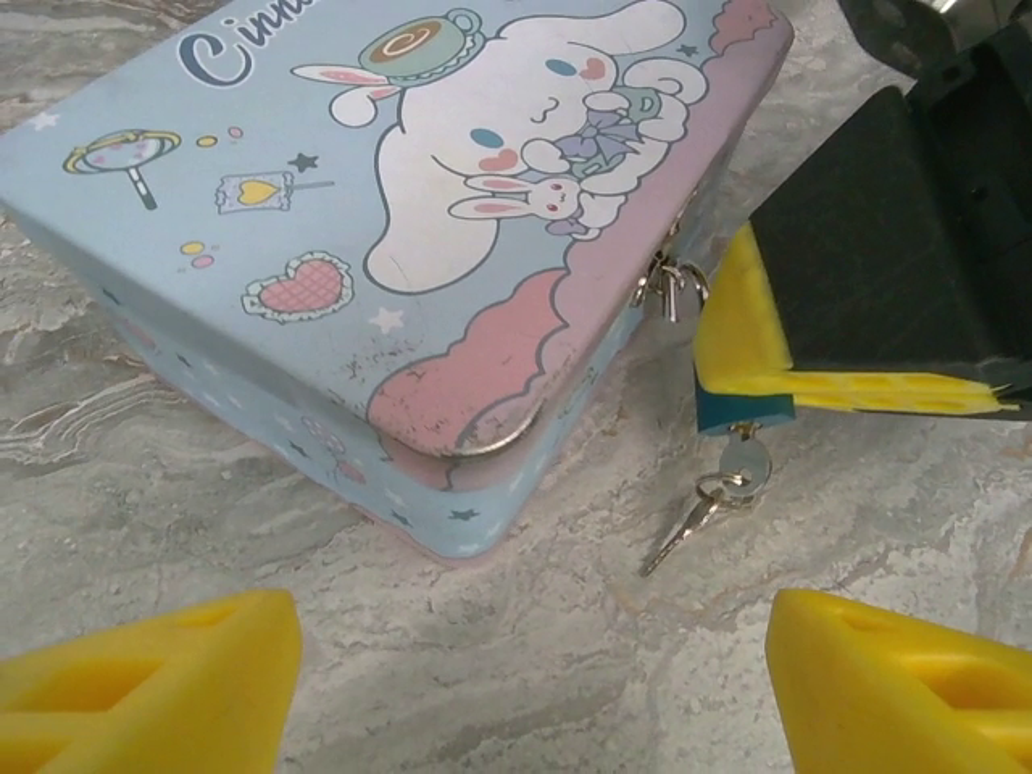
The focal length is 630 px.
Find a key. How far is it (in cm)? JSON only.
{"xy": [744, 466], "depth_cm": 18.0}
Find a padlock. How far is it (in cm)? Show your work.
Location: (742, 413)
Edges: (695, 404), (784, 421)
Size in pixels = √((784 - 695)² + (421 - 404)²) = 91 px
Actual size ≈ 2.0 cm
Depth = focal length × actual size / size in pixels = 630 × 2.0 / 91 = 13.8 cm
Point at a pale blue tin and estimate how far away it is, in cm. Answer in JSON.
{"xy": [403, 210], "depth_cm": 12.7}
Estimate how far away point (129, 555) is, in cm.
16.2
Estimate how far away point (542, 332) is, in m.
0.113
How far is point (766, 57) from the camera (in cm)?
16.0
